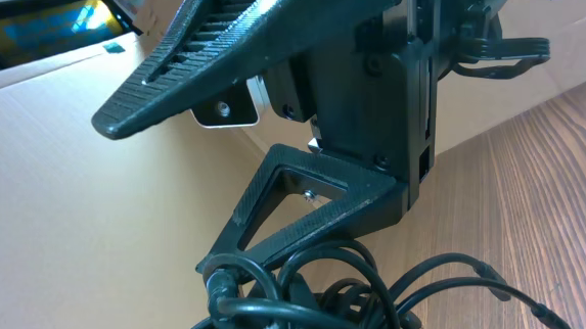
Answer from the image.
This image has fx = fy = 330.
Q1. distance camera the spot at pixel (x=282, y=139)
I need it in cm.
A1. It's about 94.9 cm away.

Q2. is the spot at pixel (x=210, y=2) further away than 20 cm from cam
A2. Nope

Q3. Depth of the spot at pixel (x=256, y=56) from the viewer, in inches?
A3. Close to 3.2 in.

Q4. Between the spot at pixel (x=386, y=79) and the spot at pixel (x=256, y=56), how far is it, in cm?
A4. They're about 5.1 cm apart.

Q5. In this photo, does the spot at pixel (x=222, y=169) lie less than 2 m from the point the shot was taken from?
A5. Yep

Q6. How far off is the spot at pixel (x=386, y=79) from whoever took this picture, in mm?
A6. Its depth is about 111 mm.

